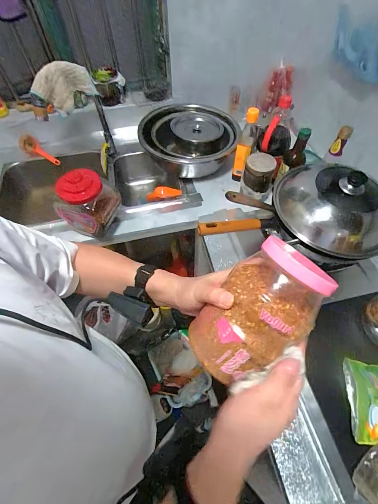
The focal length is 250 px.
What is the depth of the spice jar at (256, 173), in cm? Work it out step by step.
Opposite edges: (265, 153), (252, 197)
True size: about 15.6 cm
Apparent size = sqrt((265 - 252)^2 + (197 - 153)^2) = 46 px
Depth = focal length * true size / apparent size = 250 * 15.6 / 46 = 84.8 cm
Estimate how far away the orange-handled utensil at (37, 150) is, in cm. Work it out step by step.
Opposite edges: (24, 135), (58, 166)
True size: about 19.3 cm
Apparent size = sqrt((58 - 24)^2 + (166 - 135)^2) = 46 px
Depth = focal length * true size / apparent size = 250 * 19.3 / 46 = 104.9 cm
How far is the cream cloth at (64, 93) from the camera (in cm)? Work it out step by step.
Opposite edges: (31, 103), (92, 79)
True size: about 20.5 cm
Apparent size = sqrt((92 - 31)^2 + (103 - 79)^2) = 66 px
Depth = focal length * true size / apparent size = 250 * 20.5 / 66 = 77.7 cm
